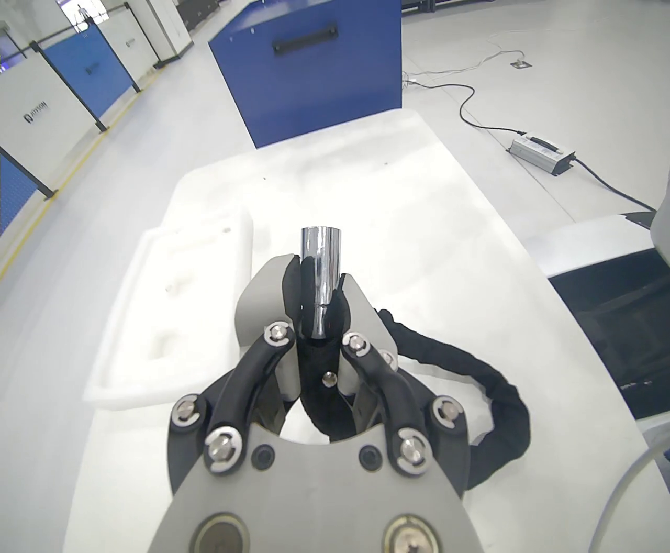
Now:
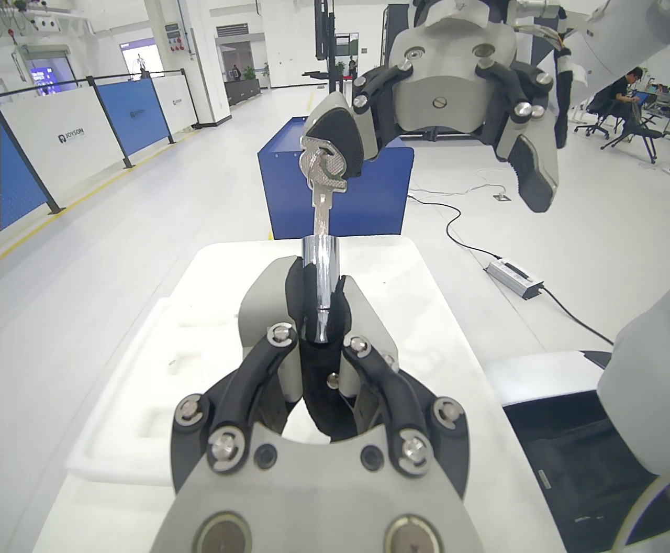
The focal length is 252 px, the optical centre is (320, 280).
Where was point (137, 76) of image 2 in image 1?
[81, 26]
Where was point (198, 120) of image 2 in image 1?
[158, 58]
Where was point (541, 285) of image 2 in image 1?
[573, 156]
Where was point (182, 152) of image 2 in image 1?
[151, 98]
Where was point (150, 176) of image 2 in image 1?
[127, 134]
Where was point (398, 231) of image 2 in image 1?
[398, 104]
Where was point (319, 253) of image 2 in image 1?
moved
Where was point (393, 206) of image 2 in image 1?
[389, 78]
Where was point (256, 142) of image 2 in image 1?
hidden
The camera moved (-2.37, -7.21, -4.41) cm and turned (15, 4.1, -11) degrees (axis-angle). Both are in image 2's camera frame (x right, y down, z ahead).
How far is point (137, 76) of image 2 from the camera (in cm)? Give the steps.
Same point in image 1: (81, 26)
Lens distortion: too large to triangulate
Depth by eye ≈ 382.4 cm
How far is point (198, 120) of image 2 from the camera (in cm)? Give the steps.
Same point in image 1: (158, 58)
Lens distortion: too large to triangulate
Depth by eye ≈ 549.5 cm
